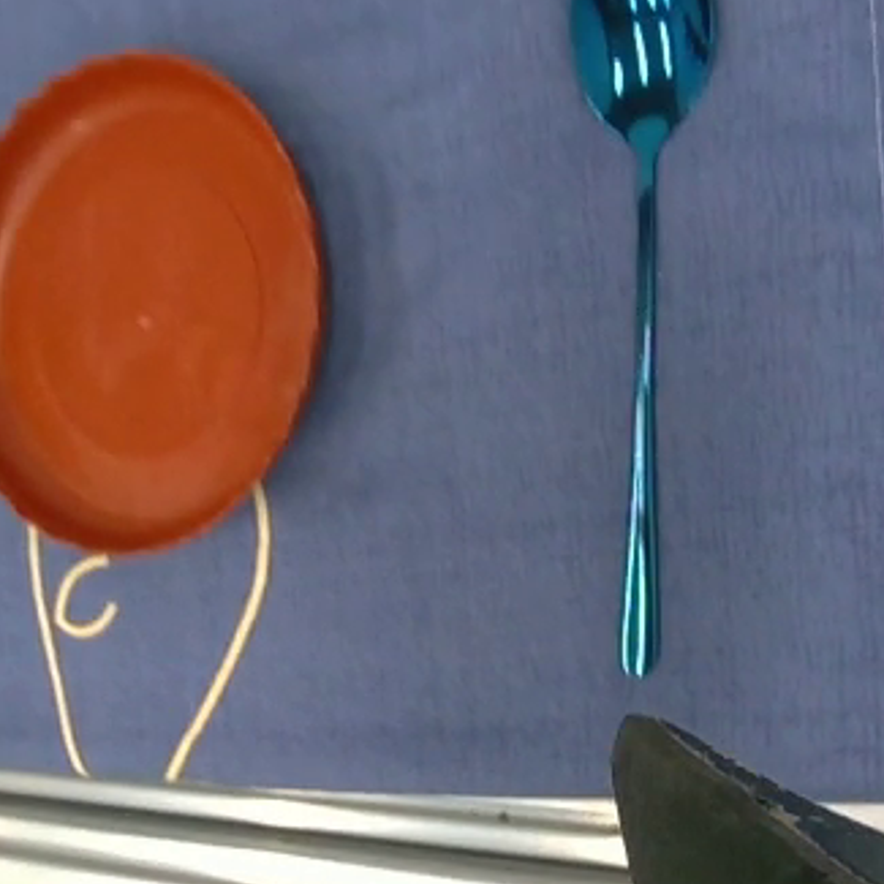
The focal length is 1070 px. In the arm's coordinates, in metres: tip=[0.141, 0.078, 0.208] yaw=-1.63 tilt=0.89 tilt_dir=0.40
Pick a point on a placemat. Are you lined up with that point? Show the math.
Placemat: pixel (395, 624)
Where the gripper would land if lowered straight down: (610, 595)
Gap right in the picture ≈ -0.072 m
Gap up in the picture ≈ -0.014 m
Picture right, in the arm's axes = (cos(yaw), sin(yaw)) = (cos(-1.63), sin(-1.63)) = (-0.059, -0.998)
Picture up, in the arm's axes = (-sin(yaw), cos(yaw)) = (0.998, -0.059)
Move = gap right × picture right + gap up × picture up = -0.072 × (-0.059, -0.998) + (-0.014) × (0.998, -0.059) = (-0.010, 0.073) m
Goal = tip + move = (0.141, 0.078) + (-0.010, 0.073) = (0.131, 0.151) m
Distance to move = √((-0.010)² + 0.073²) = 0.074 m
Lined up (within 0.02 m)? 0.074 ≥ 0.02, so no
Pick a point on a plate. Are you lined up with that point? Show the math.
Plate: pixel (137, 292)
Where the gripper would land if lowered straight down: (610, 595)
Gap right in the picture ≈ -0.175 m
Gap up in the picture ≈ 0.102 m
Picture right, in the arm's axes = (cos(yaw), sin(yaw)) = (cos(-1.63), sin(-1.63)) = (-0.059, -0.998)
Picture up, in the arm's axes = (-sin(yaw), cos(yaw)) = (0.998, -0.059)
Move = gap right × picture right + gap up × picture up = -0.175 × (-0.059, -0.998) + 0.102 × (0.998, -0.059) = (0.112, 0.169) m
Goal = tip + move = (0.141, 0.078) + (0.112, 0.169) = (0.253, 0.247) m
Distance to move = √(0.112² + 0.169²) = 0.203 m
Lined up (within 0.02 m)? 0.203 ≥ 0.02, so no
